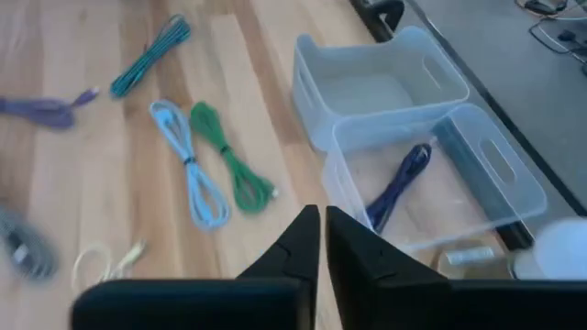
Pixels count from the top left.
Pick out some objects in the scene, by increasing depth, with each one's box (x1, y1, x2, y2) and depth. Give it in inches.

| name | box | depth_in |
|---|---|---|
| white round container | [513, 218, 587, 280] | 8.6 |
| gray cable | [0, 206, 57, 280] | 10.1 |
| white cable | [72, 241, 146, 292] | 10.7 |
| dark blue cable | [366, 143, 432, 234] | 13.0 |
| green cable | [191, 102, 277, 214] | 13.0 |
| purple cable | [0, 88, 99, 129] | 13.1 |
| light blue cable | [150, 100, 230, 230] | 14.1 |
| clear plastic bin | [323, 104, 547, 252] | 14.2 |
| teal cable | [110, 15, 191, 97] | 16.8 |
| clear plastic bin | [293, 27, 469, 151] | 17.2 |

